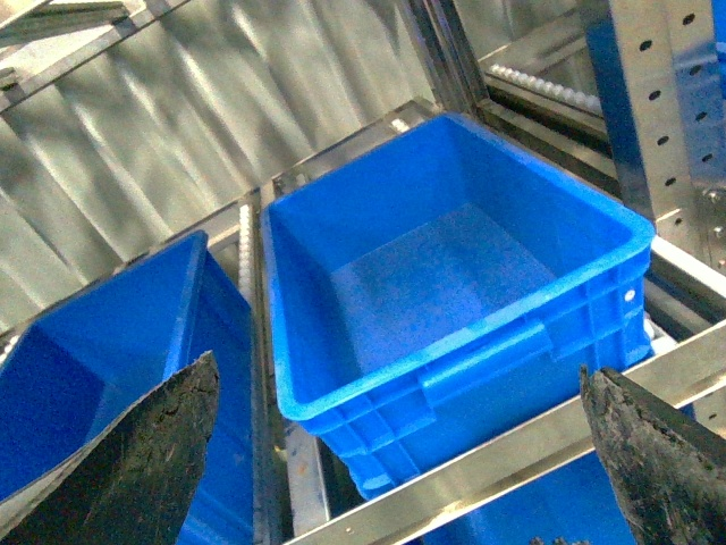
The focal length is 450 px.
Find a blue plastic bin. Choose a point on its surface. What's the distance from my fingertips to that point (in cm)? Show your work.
Where the fingertips would meet: pixel (399, 378), depth ≈ 10.0 cm
Blue plastic bin: pixel (449, 277), depth ≈ 65.9 cm
Forward = object depth - fingertip depth = 65.9 - 10.0 = 55.9 cm
Right of the fingertips ≈ 11.7 cm
Down from the fingertips ≈ -2.1 cm
Straight-line distance = sqrt(forward^2 + right^2 + down^2) = sqrt(55.9^2 + 11.7^2 + (-2.1)^2) = 57.1 cm
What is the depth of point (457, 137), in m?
0.692
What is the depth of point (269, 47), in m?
1.115
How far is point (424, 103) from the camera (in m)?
1.182
